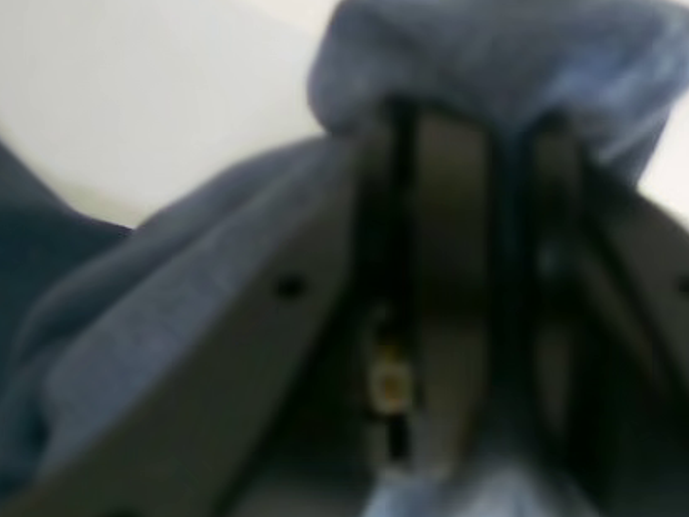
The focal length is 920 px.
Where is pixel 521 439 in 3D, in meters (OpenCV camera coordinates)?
(0.021, 0.021, 0.106)

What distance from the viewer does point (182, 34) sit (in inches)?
22.43

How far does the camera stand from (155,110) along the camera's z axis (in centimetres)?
55.1

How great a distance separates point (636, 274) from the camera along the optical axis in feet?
0.271

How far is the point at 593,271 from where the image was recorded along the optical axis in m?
0.088

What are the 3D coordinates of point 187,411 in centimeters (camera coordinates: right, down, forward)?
(-1.1, 1.1, 7.3)

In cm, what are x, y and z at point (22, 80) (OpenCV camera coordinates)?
(-17.5, -10.0, 53.9)

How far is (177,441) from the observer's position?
0.230ft

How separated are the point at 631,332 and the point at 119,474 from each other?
43 millimetres

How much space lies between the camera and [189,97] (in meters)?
0.558

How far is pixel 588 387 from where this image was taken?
0.091 meters

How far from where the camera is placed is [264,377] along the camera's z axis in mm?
76

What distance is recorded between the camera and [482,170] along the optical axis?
0.097 metres
